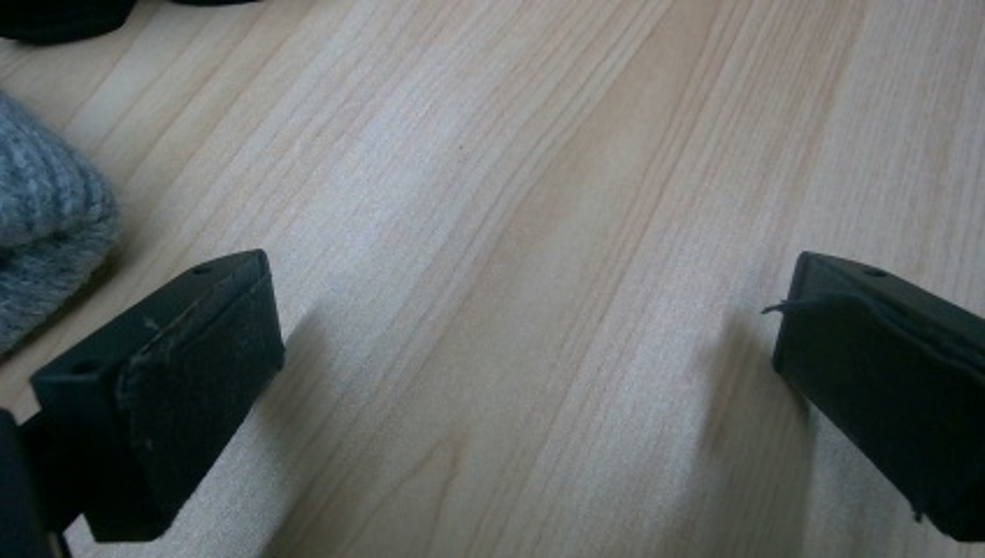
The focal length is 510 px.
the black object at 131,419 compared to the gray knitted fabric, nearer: black object
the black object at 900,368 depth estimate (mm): 68
